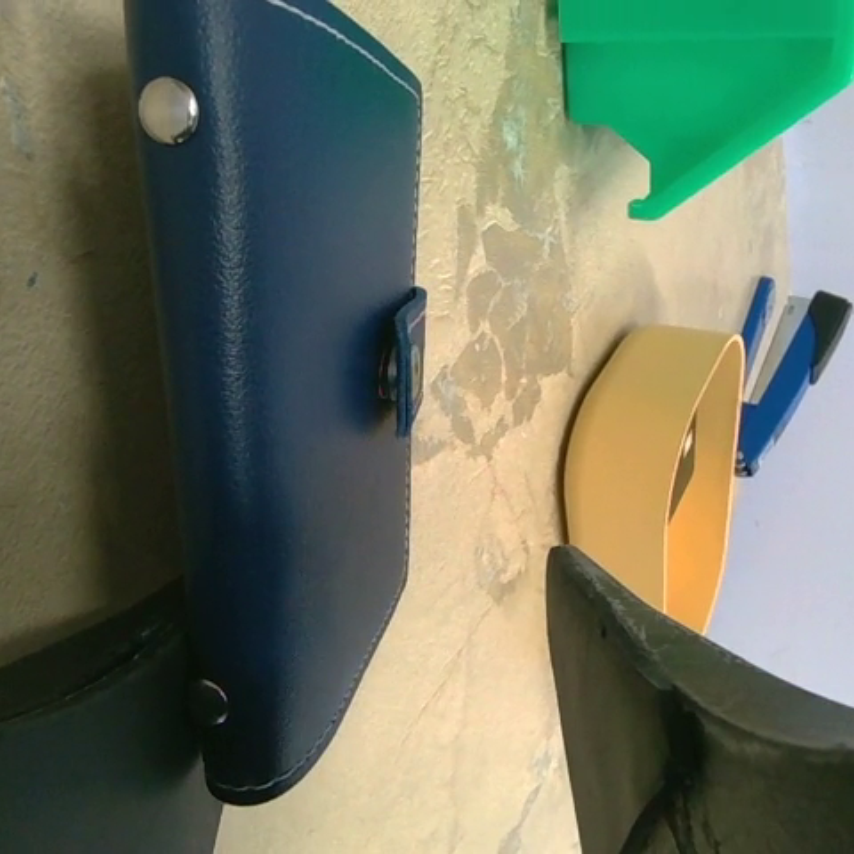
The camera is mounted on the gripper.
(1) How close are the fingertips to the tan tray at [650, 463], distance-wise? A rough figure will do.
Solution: 6 inches
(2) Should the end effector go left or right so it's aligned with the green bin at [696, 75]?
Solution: right
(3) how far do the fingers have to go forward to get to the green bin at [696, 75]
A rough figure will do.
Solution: 5 inches
